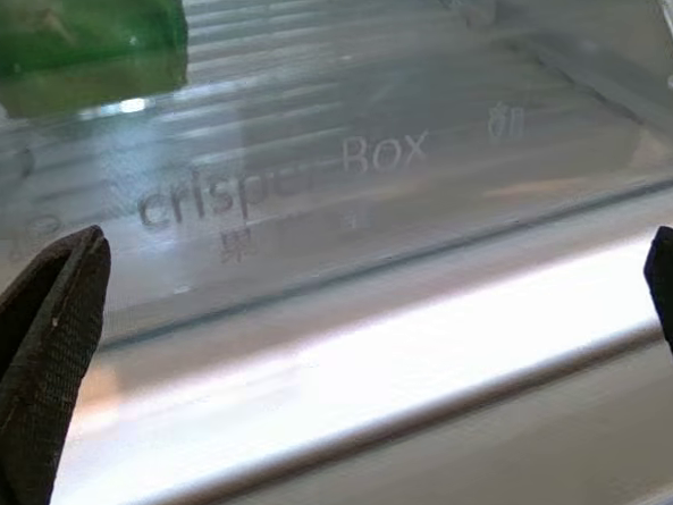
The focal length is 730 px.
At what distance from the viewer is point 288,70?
1.072 feet

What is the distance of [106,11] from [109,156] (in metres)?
0.056

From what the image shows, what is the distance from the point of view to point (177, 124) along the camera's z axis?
0.306 m

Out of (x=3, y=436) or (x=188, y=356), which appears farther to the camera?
(x=188, y=356)

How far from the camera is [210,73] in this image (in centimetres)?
31.5

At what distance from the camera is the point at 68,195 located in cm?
28.6

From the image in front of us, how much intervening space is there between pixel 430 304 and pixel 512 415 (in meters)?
0.062

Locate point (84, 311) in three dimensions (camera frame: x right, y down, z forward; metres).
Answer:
(-0.039, 0.009, 0.112)

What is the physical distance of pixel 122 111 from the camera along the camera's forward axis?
303 millimetres

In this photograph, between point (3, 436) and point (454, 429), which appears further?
point (454, 429)

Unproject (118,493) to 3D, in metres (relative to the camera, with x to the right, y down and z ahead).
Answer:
(-0.070, 0.077, 0.229)

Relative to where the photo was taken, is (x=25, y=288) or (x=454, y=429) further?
(x=454, y=429)

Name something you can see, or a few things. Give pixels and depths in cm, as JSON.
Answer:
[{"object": "pepper", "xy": [78, 17], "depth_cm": 26.6}]

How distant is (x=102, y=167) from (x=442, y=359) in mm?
154

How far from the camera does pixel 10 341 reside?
0.314ft

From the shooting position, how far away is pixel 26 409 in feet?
0.289

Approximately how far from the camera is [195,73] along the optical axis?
0.312m

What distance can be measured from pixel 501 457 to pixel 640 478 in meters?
0.049
